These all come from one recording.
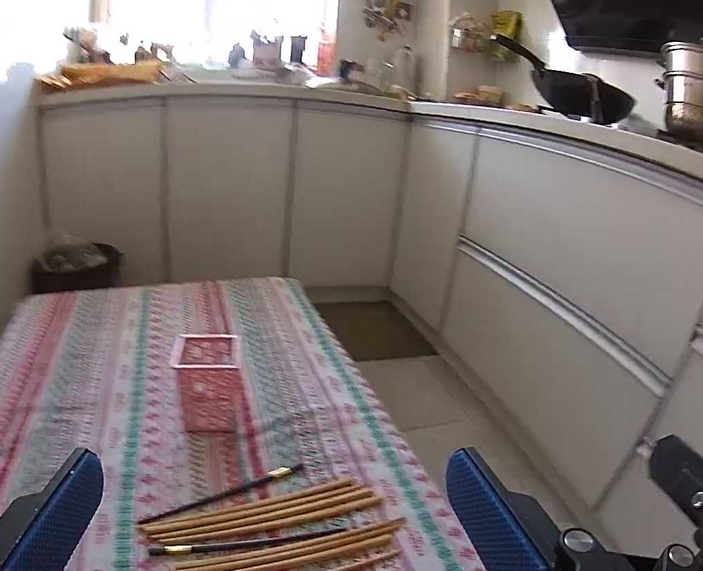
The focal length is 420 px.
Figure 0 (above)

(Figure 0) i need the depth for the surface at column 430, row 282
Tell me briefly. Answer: Maybe 1.353m.
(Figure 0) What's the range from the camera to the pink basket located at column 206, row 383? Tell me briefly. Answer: The depth is 0.451m.
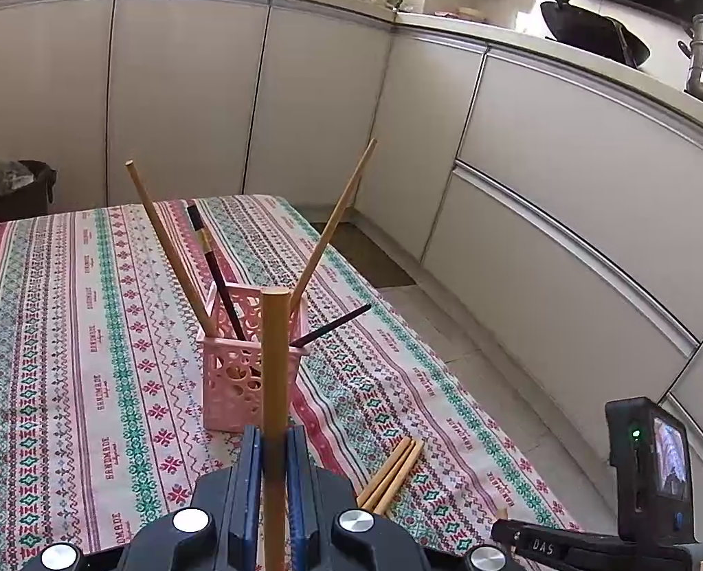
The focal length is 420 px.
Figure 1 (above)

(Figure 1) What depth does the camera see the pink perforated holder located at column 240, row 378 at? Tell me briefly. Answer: About 0.290m.
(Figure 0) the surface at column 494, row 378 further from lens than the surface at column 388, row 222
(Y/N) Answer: N.
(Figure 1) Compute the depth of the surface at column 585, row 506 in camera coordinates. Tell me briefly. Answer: That's 0.724m.
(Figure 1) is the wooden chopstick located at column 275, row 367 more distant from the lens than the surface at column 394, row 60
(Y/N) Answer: N.
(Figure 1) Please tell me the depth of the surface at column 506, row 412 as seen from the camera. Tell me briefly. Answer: Somewhere near 0.911m.
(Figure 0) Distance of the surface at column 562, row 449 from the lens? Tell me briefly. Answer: 0.809m.
